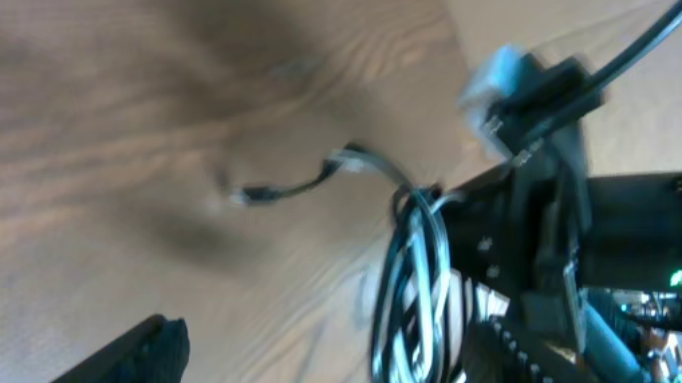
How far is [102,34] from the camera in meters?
0.287

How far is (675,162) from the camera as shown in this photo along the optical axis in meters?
0.743

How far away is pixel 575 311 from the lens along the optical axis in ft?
0.654

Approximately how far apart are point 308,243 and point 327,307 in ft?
0.208

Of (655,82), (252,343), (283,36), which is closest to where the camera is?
(252,343)

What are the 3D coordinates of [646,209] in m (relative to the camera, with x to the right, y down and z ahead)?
(0.134, 0.008, 0.193)

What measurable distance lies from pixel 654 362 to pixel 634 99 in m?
1.498

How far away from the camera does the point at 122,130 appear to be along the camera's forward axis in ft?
0.936

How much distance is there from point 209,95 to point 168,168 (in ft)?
0.247

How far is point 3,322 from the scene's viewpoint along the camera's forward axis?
0.217 meters

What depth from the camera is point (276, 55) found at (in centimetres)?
42.1

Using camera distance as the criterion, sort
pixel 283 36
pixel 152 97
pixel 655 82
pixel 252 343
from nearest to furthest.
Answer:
pixel 152 97 → pixel 252 343 → pixel 283 36 → pixel 655 82

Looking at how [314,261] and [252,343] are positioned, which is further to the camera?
[314,261]

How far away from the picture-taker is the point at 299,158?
419 millimetres

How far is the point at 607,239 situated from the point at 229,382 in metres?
0.260

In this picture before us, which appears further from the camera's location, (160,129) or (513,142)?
(160,129)

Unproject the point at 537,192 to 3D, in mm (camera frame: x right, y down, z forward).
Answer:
(90, 0, 202)

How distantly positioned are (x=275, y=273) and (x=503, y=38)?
65.7cm

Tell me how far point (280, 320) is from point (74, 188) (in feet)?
0.618

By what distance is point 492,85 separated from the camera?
18.2 centimetres

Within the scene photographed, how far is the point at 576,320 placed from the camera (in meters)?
0.201

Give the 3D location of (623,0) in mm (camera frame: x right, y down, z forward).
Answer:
(444, -300, 686)

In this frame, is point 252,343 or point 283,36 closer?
point 252,343
